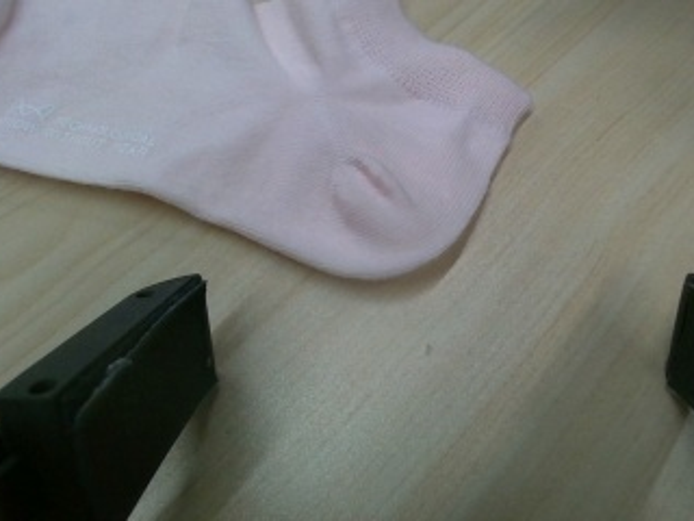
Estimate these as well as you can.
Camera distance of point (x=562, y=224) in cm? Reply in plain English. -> Point (x=562, y=224) lies at roughly 11.0 cm from the camera.
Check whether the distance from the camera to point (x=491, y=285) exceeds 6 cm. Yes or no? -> Yes.
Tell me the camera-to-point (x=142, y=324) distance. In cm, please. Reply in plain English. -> The estimated depth of point (x=142, y=324) from the camera is 7.0 cm.
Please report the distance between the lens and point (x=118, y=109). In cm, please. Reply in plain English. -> Point (x=118, y=109) has a depth from the camera of 13.6 cm.
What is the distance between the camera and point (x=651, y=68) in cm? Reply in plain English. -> Point (x=651, y=68) has a depth from the camera of 13.0 cm.
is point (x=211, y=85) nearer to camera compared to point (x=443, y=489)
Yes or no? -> No.
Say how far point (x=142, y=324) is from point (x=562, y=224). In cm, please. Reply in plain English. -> As the crow flies, point (x=142, y=324) to point (x=562, y=224) is 9.3 cm.
